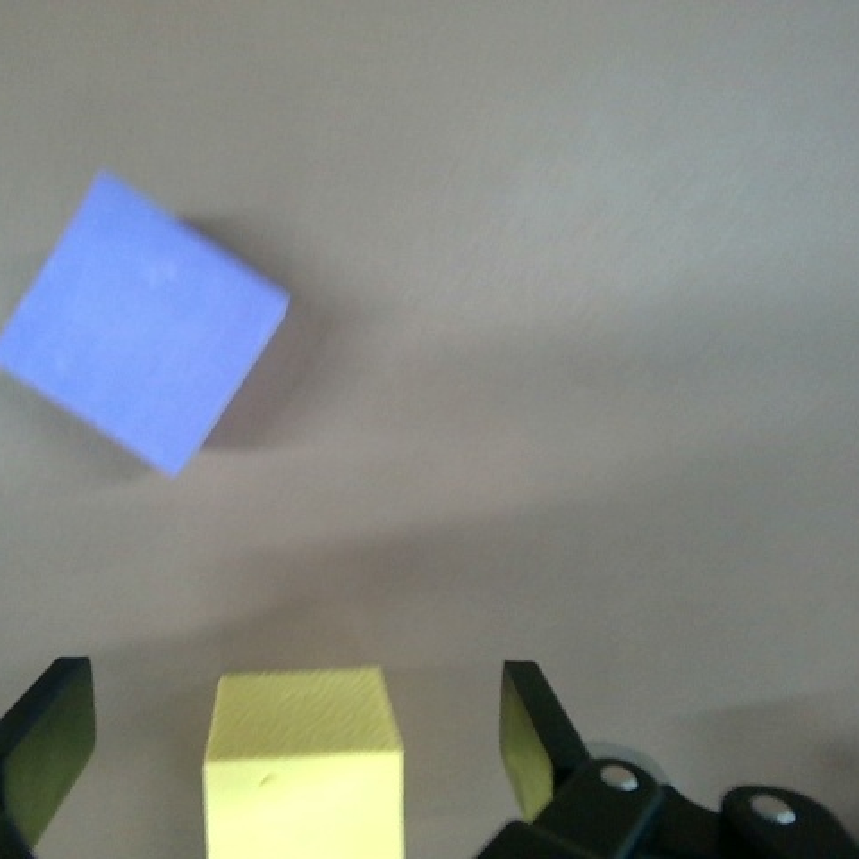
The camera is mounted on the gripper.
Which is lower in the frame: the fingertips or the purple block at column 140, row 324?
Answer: The fingertips
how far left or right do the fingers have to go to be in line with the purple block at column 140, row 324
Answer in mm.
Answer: Left: 44 millimeters
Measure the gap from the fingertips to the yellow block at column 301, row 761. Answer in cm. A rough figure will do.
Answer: ~6 centimeters
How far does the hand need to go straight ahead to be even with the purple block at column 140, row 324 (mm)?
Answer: ~32 millimeters
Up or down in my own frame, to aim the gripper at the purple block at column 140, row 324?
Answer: Up
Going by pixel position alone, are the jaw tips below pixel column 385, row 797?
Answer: No
